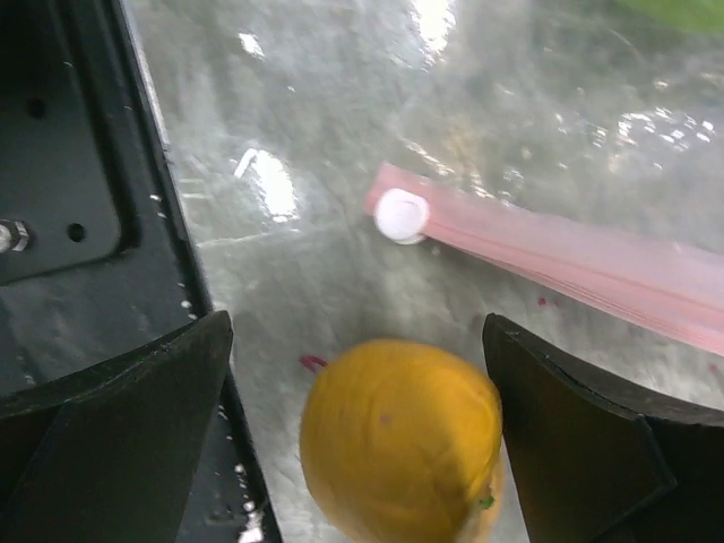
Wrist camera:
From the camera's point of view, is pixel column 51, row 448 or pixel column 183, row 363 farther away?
Pixel column 183, row 363 sits farther back.
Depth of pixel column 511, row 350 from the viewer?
The camera is 122 mm from pixel column 511, row 350.
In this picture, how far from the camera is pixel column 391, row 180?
Its depth is about 150 mm.
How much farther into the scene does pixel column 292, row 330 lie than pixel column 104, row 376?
Around 69 mm deeper.
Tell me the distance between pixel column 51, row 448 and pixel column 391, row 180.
approx 115 mm
